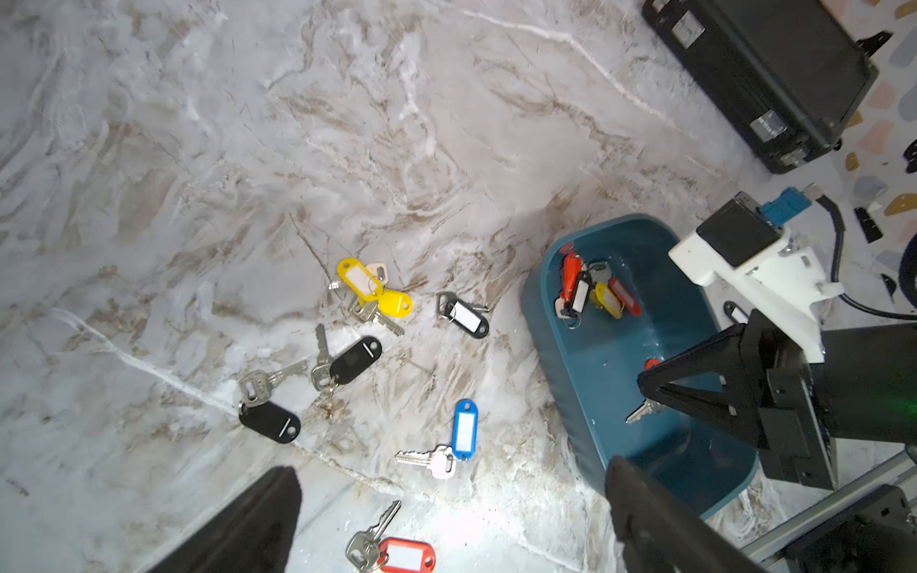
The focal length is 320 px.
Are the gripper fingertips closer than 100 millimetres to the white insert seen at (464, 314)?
No.

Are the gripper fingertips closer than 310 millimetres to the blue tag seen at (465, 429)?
Yes.

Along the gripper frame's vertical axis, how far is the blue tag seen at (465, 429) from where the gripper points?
Down: 141 millimetres.

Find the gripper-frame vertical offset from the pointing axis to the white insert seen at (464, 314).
Down: 65 millimetres.

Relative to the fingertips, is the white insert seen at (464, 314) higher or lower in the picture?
Higher.

